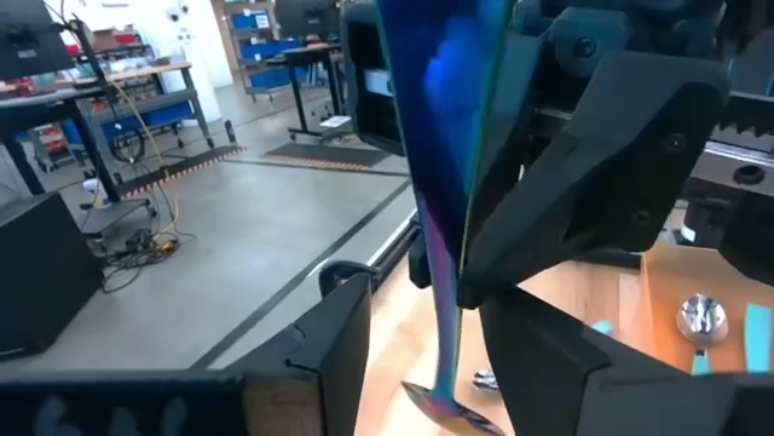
Up-down offset from the TCP line to the spoon at (x=703, y=321), per the wrist camera?

down by 140 mm

How far ahead of the fingertips, along the gripper's axis, is the spoon at (x=703, y=321)?

191 mm

Does the spoon at (x=703, y=321) appear on the right-hand side relative to the gripper? True or false?

true

